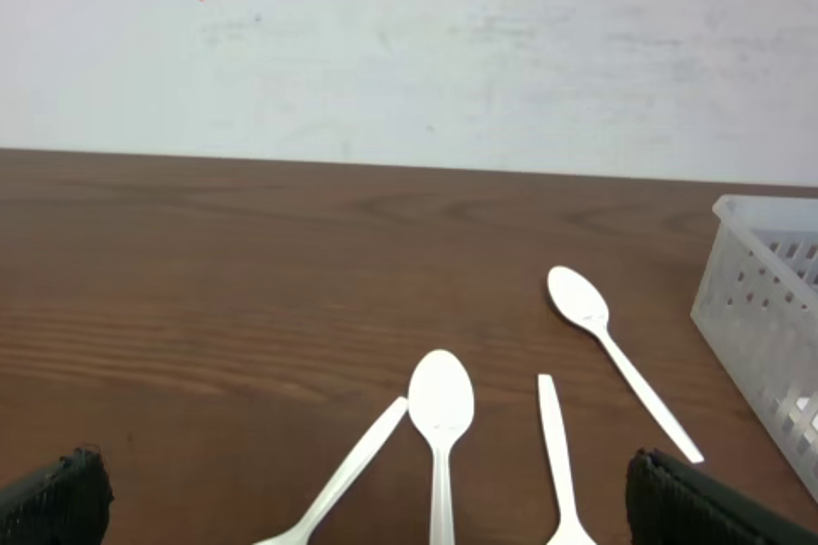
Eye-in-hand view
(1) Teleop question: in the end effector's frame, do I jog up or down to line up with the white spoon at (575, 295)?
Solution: Down.
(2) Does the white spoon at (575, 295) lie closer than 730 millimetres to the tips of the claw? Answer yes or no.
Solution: Yes.
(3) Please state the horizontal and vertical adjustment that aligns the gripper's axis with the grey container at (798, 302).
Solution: 221 millimetres to the right; 57 millimetres down.
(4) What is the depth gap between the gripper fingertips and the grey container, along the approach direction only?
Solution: Approx. 175 millimetres.
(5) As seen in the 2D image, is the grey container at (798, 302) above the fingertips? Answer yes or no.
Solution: Yes.
